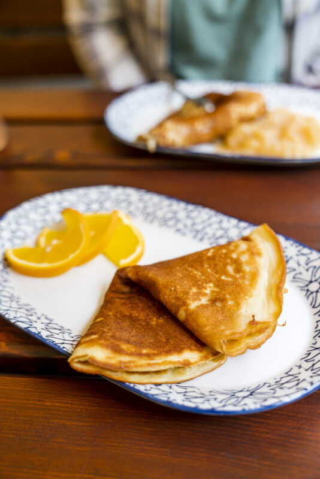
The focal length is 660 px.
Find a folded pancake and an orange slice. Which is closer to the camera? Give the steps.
Folded pancake: at (223, 290), depth ≈ 48.8 cm
Orange slice: at (54, 249), depth ≈ 56.8 cm
Depths: 48.8 < 56.8
Answer: folded pancake
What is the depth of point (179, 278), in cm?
50.2
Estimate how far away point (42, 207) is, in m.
0.62
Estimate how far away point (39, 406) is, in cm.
44.3
